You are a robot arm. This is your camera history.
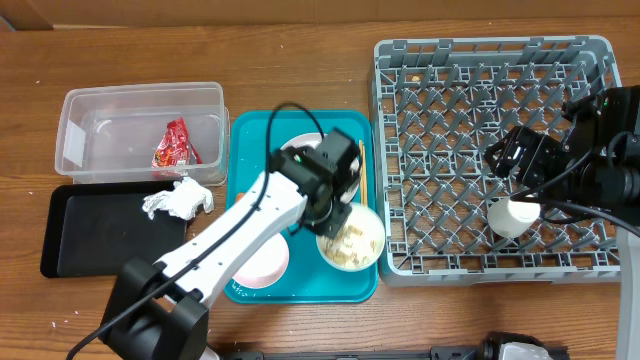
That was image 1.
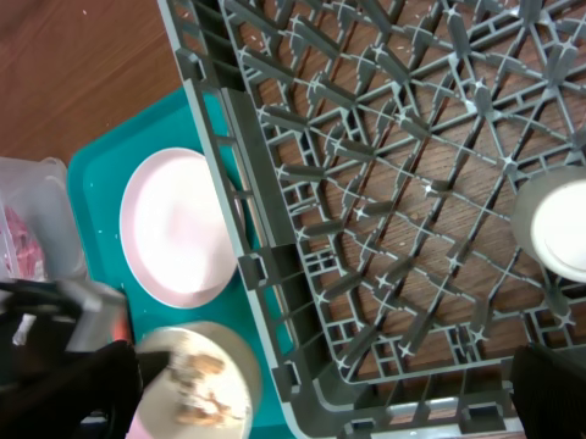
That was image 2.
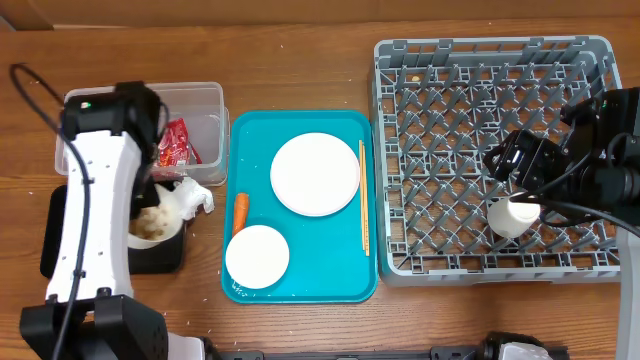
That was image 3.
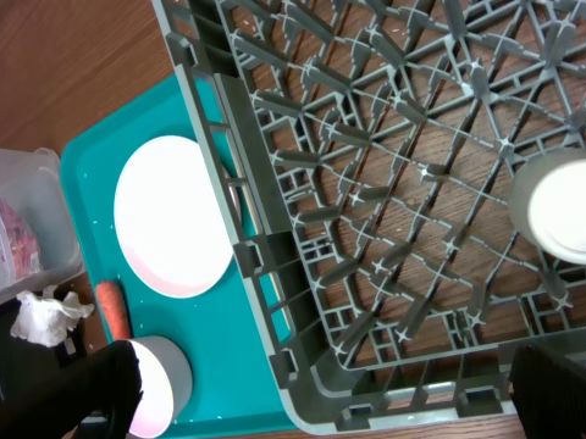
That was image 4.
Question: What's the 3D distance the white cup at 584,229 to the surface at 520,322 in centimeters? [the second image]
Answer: ~14.5 centimeters

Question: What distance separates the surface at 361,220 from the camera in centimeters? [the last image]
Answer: ~37.4 centimeters

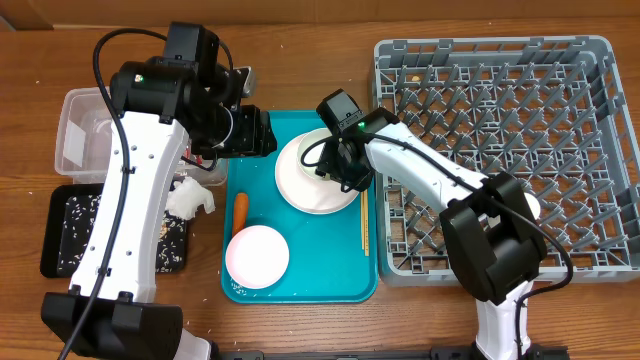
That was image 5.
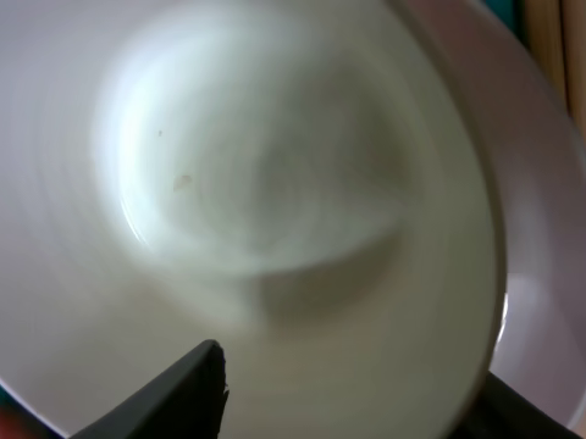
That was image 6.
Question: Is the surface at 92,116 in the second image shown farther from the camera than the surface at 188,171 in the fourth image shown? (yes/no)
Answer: yes

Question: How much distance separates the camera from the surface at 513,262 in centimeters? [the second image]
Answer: ~30.9 centimeters

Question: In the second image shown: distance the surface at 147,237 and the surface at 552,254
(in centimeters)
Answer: ~45.0 centimeters

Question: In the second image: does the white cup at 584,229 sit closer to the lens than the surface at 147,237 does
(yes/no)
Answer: yes

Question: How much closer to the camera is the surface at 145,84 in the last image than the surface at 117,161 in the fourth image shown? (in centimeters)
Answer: 41.2 centimeters

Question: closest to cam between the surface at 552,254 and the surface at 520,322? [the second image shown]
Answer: the surface at 552,254

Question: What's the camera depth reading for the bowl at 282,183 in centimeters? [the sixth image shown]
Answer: ~11.2 centimeters

